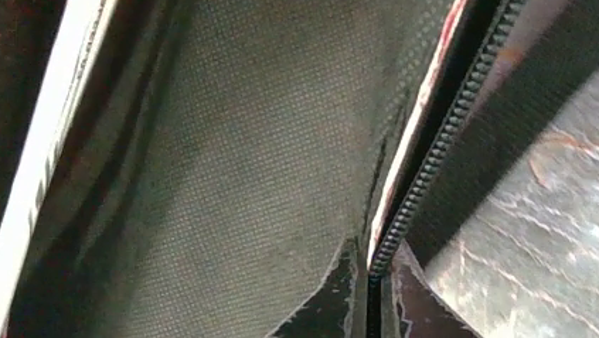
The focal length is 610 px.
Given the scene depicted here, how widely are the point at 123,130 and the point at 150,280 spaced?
5.3cm

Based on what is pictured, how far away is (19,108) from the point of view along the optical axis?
214 millimetres

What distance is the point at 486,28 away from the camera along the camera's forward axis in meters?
0.10

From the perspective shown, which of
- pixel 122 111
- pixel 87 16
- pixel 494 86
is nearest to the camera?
pixel 494 86

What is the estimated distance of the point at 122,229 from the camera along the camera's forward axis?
0.733ft

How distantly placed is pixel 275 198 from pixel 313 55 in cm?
4.7

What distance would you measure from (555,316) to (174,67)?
0.463ft

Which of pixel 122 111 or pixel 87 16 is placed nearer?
pixel 87 16

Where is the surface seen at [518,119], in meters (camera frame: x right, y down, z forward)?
(0.063, -0.014, 0.169)

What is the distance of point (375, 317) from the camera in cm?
9.8

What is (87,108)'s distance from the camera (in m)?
0.21

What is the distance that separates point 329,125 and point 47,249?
11.2 cm

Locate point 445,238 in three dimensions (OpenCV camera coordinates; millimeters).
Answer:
(44, 21, 181)

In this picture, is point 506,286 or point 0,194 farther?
point 0,194

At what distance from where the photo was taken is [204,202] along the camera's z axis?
21.0 cm

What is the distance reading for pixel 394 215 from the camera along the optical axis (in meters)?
0.12

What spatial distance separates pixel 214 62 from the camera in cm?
20.1

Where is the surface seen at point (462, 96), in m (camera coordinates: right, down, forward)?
(0.030, -0.013, 0.109)

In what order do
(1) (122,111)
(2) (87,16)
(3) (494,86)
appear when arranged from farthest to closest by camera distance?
(1) (122,111)
(2) (87,16)
(3) (494,86)

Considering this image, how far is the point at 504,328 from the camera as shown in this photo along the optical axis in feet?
0.58

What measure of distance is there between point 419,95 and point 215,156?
0.11 metres

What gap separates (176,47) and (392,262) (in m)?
0.12

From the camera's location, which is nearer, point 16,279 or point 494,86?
point 494,86
